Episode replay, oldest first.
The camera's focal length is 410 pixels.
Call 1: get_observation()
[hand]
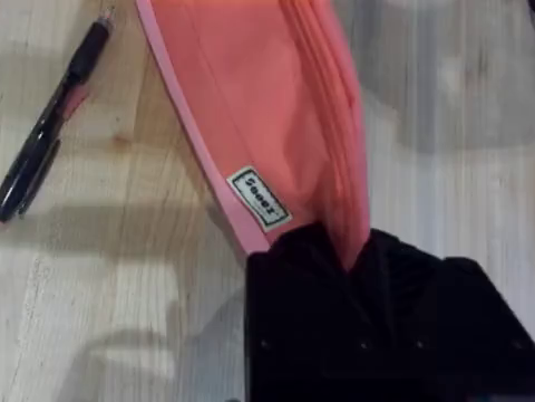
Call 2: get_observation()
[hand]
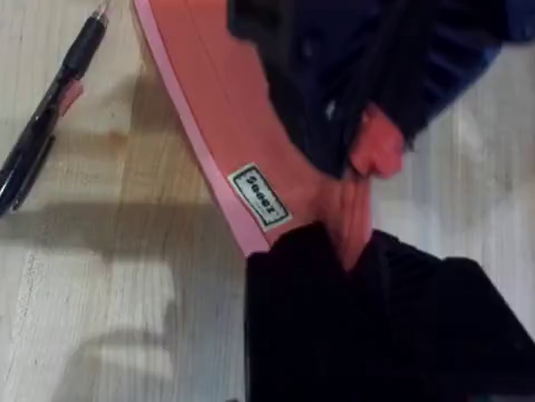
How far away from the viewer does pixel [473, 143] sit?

The distance from the camera to pixel [473, 143] is 0.309 m.

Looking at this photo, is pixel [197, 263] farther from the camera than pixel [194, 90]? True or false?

True.

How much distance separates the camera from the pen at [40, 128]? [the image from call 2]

The camera's distance to the pen at [40, 128] comes out to 0.220 m.

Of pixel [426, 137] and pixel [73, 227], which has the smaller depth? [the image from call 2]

Looking at pixel [426, 137] and pixel [73, 227], the camera sits closer to pixel [73, 227].

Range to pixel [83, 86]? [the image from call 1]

Looking through the camera, pixel [83, 86] is about 0.237 m away.

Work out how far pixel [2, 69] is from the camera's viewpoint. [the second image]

From where the picture was taken, pixel [2, 69] is about 0.224 m away.

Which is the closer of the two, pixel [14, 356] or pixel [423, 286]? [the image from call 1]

In the depth comparison of pixel [14, 356] and pixel [423, 286], the closer one is pixel [423, 286].

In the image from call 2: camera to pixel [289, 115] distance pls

Pixel [289, 115] has a depth from the camera of 0.122 m.

